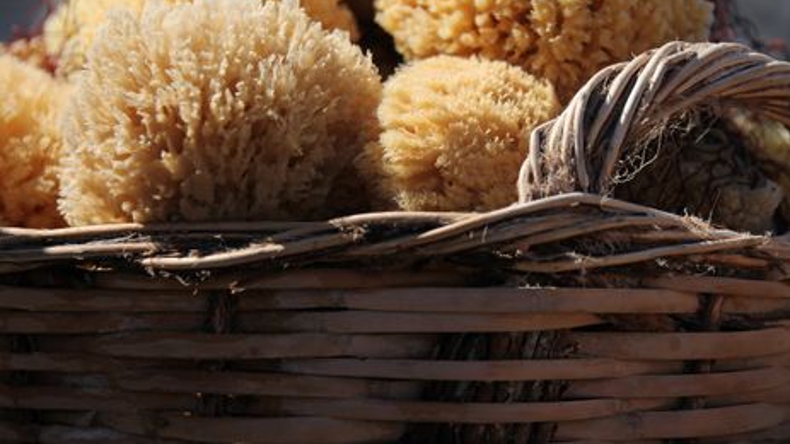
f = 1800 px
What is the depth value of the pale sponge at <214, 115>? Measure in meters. 0.757 metres.
